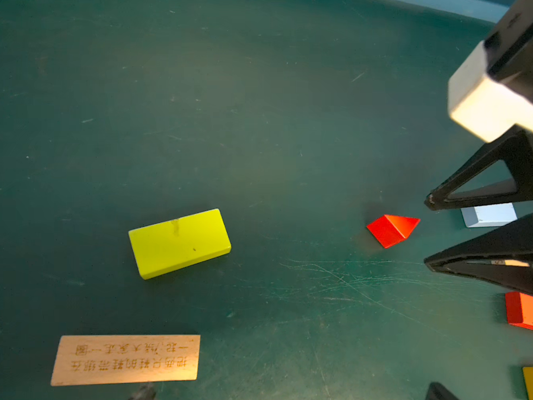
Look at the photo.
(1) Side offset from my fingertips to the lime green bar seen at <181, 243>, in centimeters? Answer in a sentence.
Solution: The horizontal offset in the image from the tool tip to the lime green bar seen at <181, 243> is 7.6 cm left.
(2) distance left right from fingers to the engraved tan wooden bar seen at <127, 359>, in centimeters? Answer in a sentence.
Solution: The lateral move that lines the hand up with the engraved tan wooden bar seen at <127, 359> is 9.9 cm left.
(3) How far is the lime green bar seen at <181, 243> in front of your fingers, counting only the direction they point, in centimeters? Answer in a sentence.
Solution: The approach-axis offset between the TCP and the lime green bar seen at <181, 243> is 9.4 cm.
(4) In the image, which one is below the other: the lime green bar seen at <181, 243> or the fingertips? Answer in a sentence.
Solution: In the image, the fingertips are below the lime green bar seen at <181, 243>.
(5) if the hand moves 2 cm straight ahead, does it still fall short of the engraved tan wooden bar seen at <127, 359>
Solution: Yes
